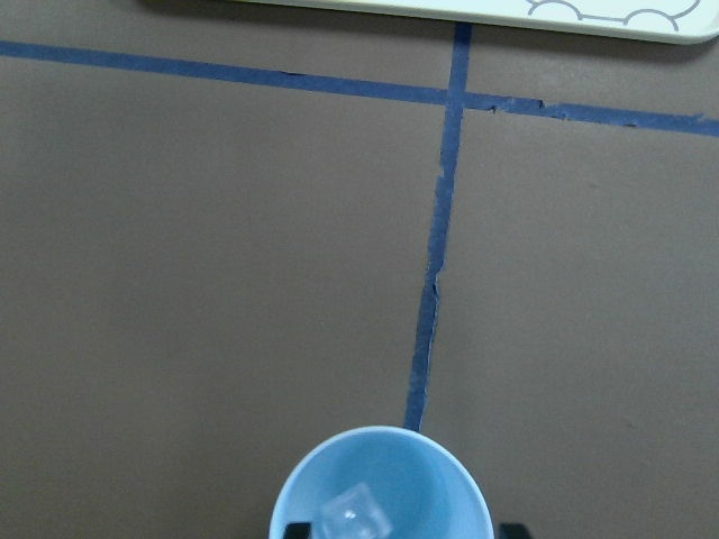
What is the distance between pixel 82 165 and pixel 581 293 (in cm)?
28.6

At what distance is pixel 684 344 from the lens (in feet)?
0.875

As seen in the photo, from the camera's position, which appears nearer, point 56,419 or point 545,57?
point 56,419

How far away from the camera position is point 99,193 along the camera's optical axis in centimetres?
29.4

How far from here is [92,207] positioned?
29.3cm

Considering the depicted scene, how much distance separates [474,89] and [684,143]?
0.119 m

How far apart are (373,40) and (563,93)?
113 millimetres

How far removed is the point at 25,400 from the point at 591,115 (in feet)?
1.130

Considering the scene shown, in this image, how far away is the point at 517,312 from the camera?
27.3cm

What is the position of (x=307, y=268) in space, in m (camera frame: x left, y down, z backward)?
(0.029, 0.001, -0.281)

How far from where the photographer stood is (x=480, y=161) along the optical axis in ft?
0.946

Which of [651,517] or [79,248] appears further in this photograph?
[79,248]

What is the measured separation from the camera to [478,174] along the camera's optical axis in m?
0.287

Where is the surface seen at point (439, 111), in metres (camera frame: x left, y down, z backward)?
(-0.045, -0.089, -0.295)

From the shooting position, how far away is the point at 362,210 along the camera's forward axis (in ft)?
0.939

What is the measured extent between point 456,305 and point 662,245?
0.375ft

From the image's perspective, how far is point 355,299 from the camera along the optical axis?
277 mm

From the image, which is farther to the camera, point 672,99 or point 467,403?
point 672,99

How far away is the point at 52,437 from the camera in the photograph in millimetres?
270

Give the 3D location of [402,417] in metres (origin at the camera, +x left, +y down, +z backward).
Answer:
(-0.021, 0.076, -0.266)

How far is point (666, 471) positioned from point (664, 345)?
0.203 feet
